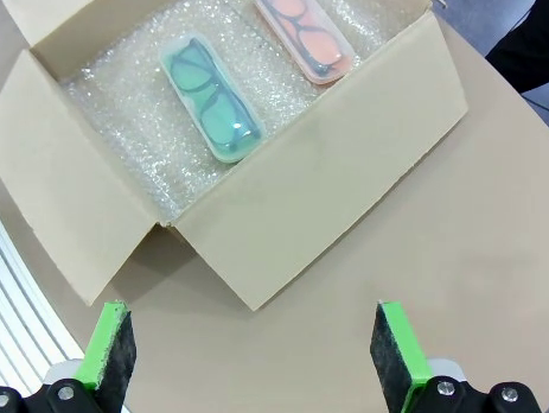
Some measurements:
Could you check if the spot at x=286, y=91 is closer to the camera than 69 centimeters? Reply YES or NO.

YES

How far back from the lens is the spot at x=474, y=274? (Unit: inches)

16.9 inches

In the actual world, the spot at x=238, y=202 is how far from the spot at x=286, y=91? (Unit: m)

0.163 meters

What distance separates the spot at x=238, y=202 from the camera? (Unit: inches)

14.3 inches

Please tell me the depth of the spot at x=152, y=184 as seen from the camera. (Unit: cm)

43.0 centimeters

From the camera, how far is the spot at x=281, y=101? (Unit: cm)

45.8 centimeters

